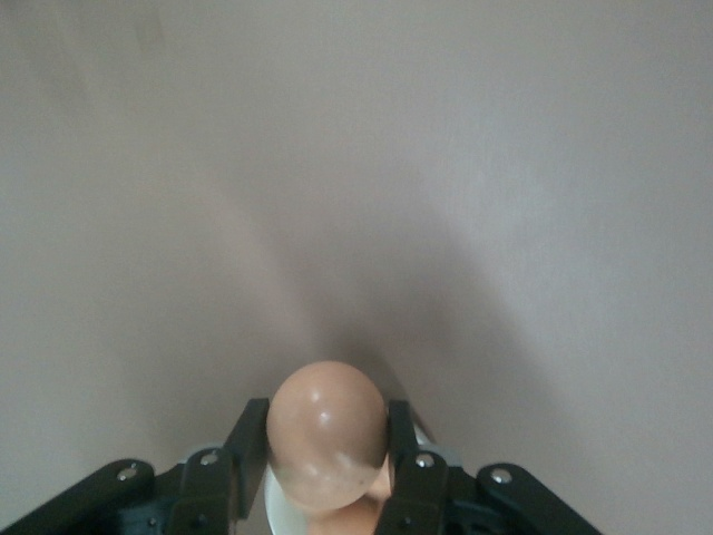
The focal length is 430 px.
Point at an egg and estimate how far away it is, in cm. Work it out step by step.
Pixel: (328, 411)
Opposite edges: (326, 361), (326, 509)
Size in the image = 509 - 361 = 148 px
Physical size: about 4.7 cm
Distance from the camera = focal length * physical size / size in the image = 430 * 4.7 / 148 = 13.7 cm
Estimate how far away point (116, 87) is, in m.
0.328
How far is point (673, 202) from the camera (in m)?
0.246
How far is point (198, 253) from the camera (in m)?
0.320
